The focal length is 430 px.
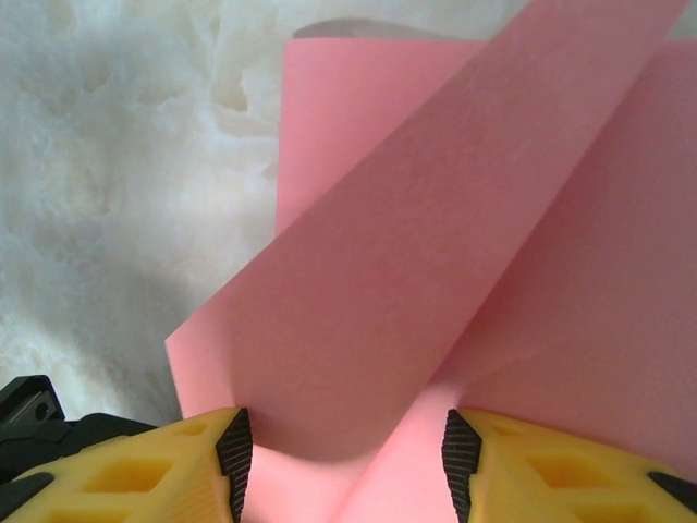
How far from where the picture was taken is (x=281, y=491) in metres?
0.11

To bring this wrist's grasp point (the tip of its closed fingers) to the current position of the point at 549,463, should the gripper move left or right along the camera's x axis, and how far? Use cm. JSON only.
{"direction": "right", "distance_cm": 3.3}

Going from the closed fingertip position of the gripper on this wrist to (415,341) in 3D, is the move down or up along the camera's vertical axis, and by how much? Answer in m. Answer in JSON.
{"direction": "up", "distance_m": 0.021}

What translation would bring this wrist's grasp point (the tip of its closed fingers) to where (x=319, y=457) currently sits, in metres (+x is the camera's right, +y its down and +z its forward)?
(-0.007, 0.009, 0.005)

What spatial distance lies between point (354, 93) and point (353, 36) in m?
0.01

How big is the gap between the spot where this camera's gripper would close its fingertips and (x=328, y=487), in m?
0.02

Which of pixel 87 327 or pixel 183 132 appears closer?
pixel 183 132

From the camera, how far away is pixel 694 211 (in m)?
0.06

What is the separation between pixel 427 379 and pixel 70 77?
169 mm

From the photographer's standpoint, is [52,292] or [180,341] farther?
[52,292]

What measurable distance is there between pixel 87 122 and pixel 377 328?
0.14 meters

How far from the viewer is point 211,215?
0.13m

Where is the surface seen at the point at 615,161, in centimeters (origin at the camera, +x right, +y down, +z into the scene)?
(4.1, -1.6, 6.5)

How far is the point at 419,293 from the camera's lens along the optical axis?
0.08 metres

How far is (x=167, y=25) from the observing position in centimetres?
12.1

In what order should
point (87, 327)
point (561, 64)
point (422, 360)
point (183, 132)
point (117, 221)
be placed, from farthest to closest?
point (87, 327)
point (117, 221)
point (183, 132)
point (422, 360)
point (561, 64)

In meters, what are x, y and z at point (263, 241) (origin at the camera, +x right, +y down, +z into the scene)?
(-0.023, -0.007, 0.116)

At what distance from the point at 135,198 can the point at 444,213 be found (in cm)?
11.9

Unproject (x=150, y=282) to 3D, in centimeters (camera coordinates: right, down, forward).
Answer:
(-7.2, 0.6, 15.5)

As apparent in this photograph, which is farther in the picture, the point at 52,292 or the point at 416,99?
the point at 52,292

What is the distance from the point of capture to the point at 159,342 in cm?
16.1

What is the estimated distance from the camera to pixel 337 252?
0.09 m

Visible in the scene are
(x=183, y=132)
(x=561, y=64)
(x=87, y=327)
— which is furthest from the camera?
(x=87, y=327)

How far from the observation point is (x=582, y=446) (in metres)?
0.07

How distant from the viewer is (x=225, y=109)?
114mm

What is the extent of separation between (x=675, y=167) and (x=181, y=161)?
0.398ft
